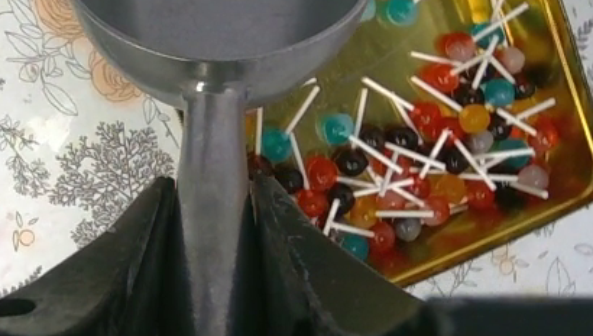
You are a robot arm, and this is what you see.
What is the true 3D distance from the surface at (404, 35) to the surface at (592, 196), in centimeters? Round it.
11 centimeters

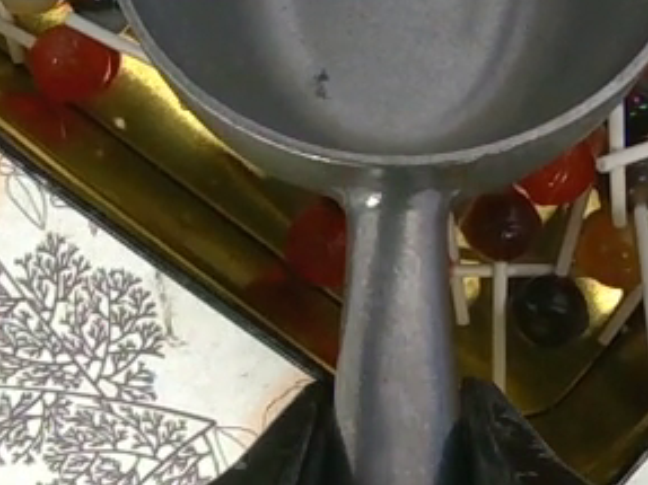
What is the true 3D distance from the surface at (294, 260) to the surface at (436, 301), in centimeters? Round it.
6 centimeters

